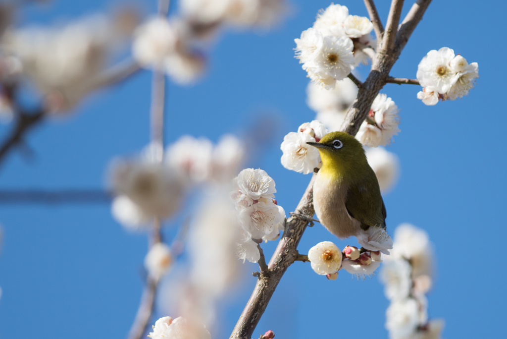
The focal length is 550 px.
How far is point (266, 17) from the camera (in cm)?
35.4
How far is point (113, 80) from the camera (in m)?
0.224
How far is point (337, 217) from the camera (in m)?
0.378
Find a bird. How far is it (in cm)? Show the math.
Position in the image: (346, 188)
Opposite edges: (333, 132), (357, 233)
Size in the image = sqrt((357 - 333)**2 + (233 - 132)**2) = 104 px
Real size ~ 7.3 cm
Depth = focal length * real size / size in the image = 550 * 7.3 / 104 = 38.6 cm
